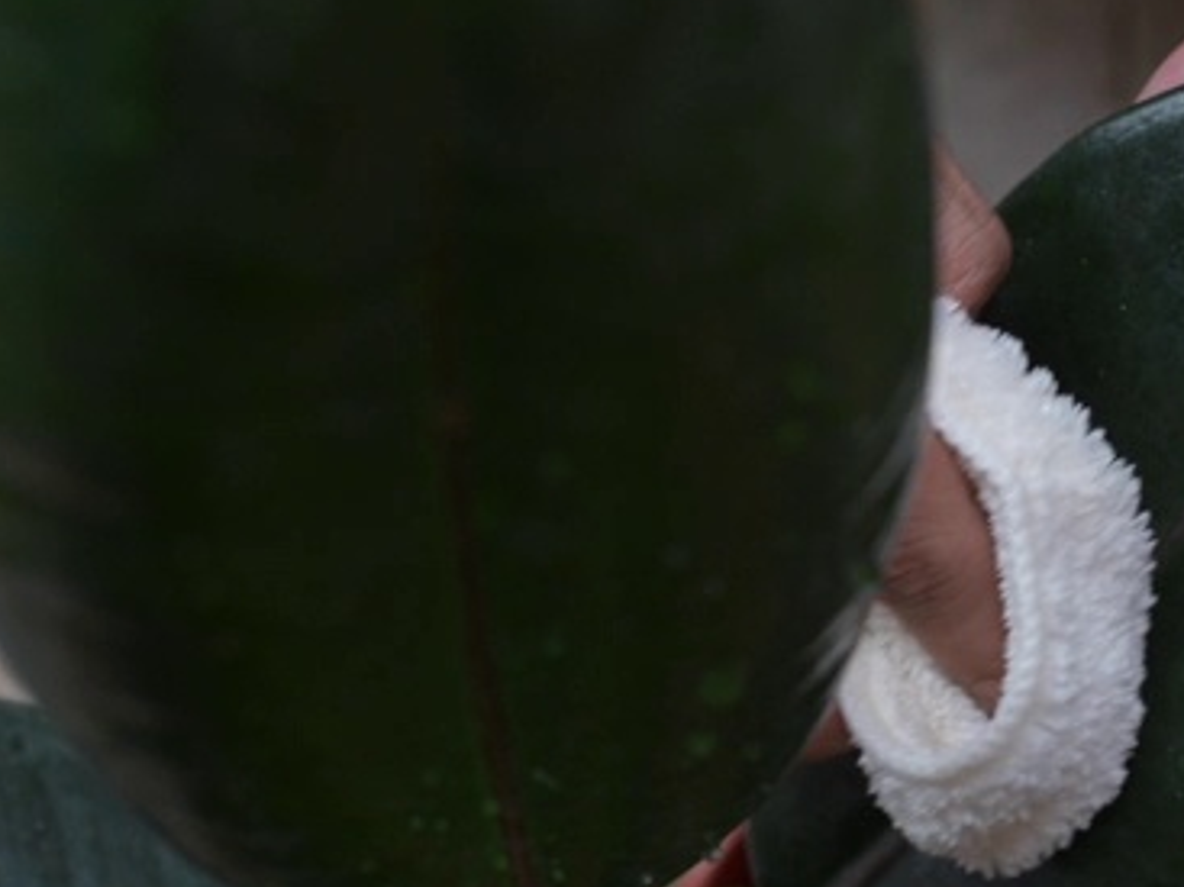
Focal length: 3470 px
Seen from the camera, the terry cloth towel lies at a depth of 0.549 m.
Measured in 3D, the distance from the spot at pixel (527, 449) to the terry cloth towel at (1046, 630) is 0.183 m.
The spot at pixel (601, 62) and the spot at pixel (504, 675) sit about 0.081 m from each other.
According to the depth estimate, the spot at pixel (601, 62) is 0.358 m from the camera.
